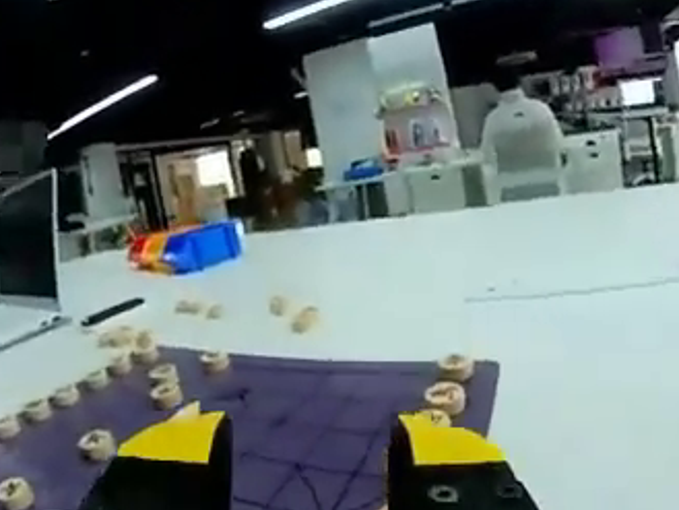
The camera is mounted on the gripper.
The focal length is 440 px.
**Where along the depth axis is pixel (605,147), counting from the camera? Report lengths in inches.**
Approx. 101.3 in

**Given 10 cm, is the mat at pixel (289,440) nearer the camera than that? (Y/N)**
N

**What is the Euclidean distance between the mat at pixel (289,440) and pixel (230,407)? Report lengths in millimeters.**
Approx. 77 mm

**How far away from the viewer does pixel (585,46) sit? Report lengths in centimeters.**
Approx. 463.9 cm

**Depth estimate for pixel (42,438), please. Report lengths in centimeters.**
Approx. 28.1 cm

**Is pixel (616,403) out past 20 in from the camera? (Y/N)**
N

